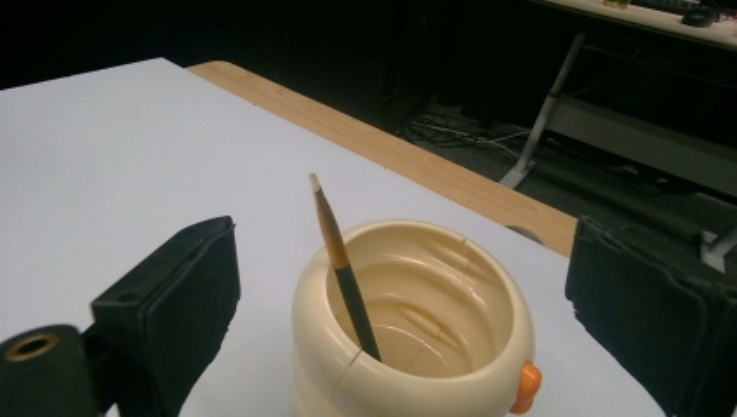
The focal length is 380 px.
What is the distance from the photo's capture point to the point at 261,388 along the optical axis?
0.214 m

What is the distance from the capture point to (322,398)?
0.501ft

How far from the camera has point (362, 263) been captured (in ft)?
0.644

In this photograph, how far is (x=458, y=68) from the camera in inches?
76.63

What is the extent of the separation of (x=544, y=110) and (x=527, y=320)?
1.538 m

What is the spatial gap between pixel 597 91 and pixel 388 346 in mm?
1649

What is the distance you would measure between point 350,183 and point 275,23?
4.151 feet

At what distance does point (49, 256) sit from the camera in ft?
0.863

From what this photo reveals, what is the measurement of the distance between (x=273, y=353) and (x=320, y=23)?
4.629 ft

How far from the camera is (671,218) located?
5.370 feet

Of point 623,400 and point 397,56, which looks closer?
point 623,400

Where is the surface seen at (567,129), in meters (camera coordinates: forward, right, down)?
(1.557, 0.827, -0.327)

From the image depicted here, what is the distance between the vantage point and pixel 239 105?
1.539 ft

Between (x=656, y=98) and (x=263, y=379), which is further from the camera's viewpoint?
(x=656, y=98)

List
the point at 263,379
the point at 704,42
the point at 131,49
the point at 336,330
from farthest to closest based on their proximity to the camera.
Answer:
the point at 131,49, the point at 704,42, the point at 263,379, the point at 336,330

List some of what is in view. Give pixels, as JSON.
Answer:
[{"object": "pencil", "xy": [343, 268]}]

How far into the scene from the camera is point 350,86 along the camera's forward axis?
1538mm

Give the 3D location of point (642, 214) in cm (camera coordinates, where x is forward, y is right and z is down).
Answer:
(163.0, 119.3, 2.8)
